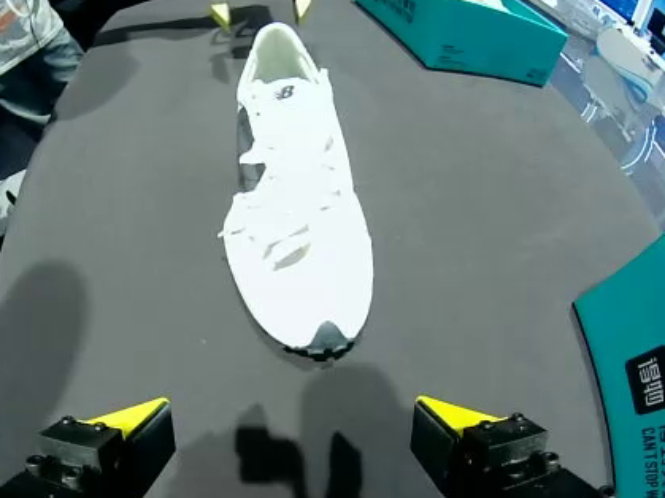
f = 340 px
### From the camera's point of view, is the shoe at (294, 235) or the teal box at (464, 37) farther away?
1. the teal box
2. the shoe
1.

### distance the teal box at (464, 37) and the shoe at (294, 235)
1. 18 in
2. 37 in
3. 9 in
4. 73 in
1.

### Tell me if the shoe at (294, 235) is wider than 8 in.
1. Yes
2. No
2.

